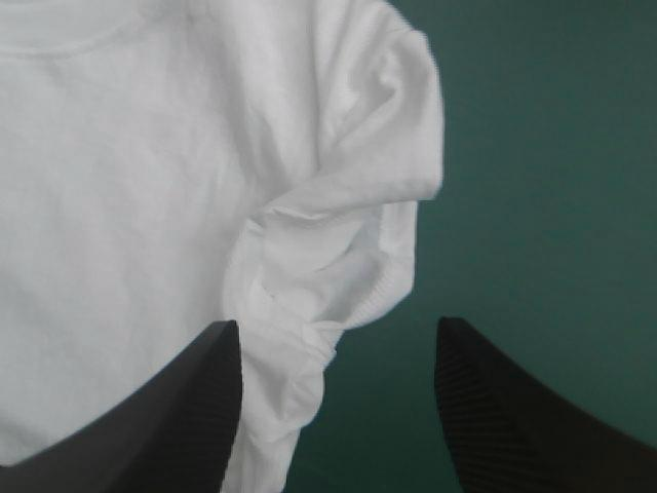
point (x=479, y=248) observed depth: 10.3 in
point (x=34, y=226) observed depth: 9.5 in
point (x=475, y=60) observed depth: 9.7 in
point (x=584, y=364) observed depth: 10.8 in
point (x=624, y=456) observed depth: 2.6 in
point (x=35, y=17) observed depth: 9.0 in
